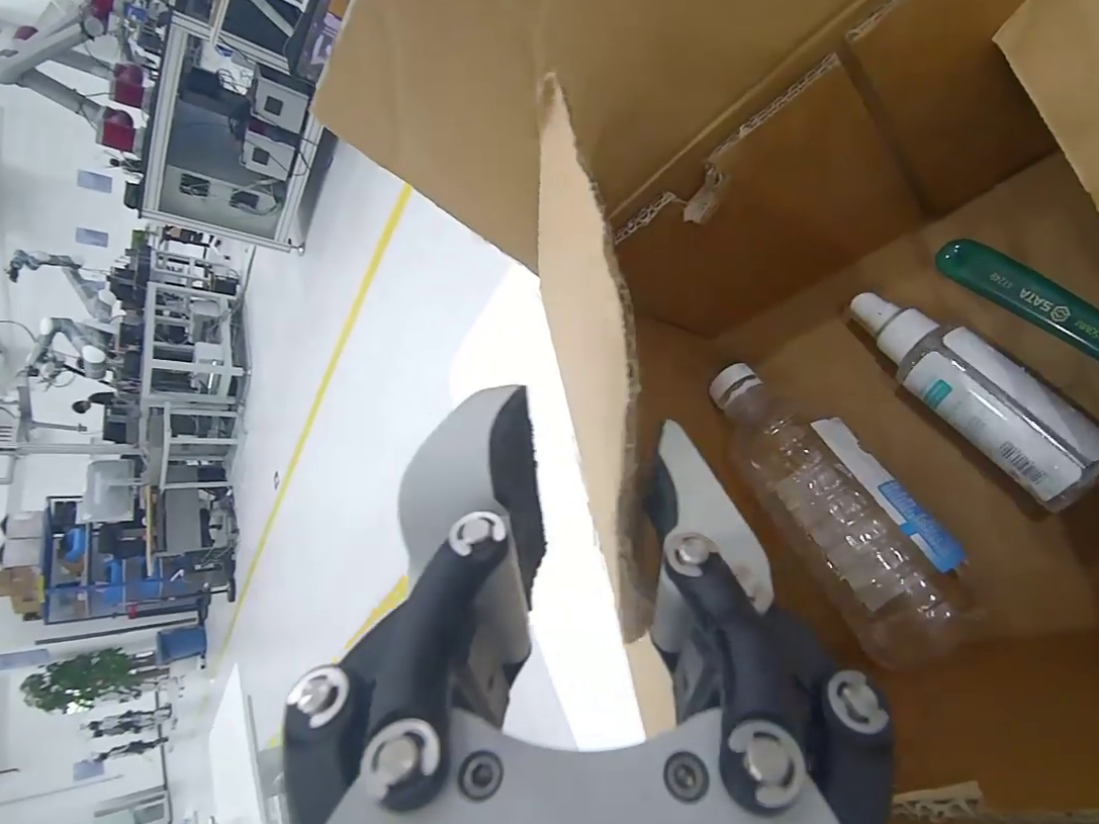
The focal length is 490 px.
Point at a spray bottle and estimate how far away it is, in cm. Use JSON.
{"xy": [989, 412], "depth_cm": 21.2}
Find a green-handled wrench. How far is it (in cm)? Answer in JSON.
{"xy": [1064, 321], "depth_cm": 20.9}
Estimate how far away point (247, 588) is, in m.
4.11
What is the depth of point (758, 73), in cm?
17.2
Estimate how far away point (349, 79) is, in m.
0.17
